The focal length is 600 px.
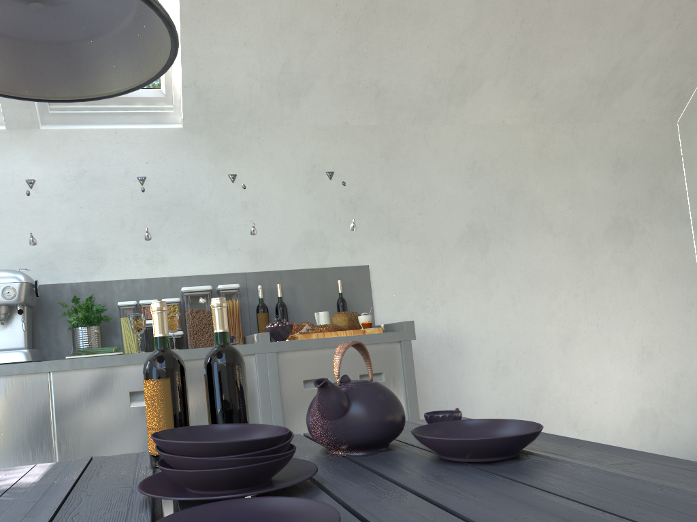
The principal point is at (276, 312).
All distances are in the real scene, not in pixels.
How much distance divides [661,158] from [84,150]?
386cm

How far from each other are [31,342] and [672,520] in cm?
301

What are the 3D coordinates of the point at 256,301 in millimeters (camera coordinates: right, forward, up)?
(-109, 3500, 61)

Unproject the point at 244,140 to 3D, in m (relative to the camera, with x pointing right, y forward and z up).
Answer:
(-0.17, 3.57, 1.03)

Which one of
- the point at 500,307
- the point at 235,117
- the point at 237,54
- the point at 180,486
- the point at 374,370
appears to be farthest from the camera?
the point at 500,307

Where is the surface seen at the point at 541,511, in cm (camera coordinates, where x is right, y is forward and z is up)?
(33, 73, -25)

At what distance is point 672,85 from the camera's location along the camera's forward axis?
3978 millimetres

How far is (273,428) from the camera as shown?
1.05m

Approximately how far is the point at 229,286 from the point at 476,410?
1.73 meters

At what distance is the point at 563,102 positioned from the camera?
3907 mm

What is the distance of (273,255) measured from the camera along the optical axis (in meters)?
3.55

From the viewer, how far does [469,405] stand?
3720 mm

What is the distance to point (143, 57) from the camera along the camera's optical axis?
1.06 m

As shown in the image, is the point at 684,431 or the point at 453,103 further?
the point at 684,431

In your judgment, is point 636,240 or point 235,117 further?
point 636,240

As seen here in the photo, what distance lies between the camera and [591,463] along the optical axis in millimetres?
955

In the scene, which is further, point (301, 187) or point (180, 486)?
point (301, 187)

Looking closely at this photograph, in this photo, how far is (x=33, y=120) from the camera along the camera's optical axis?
3.31 m

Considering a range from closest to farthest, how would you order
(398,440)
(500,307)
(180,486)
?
(180,486)
(398,440)
(500,307)

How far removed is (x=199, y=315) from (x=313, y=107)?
1.44m

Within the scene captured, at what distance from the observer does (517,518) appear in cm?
71

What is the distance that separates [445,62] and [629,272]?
6.21 ft

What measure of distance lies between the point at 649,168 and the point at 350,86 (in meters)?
2.25
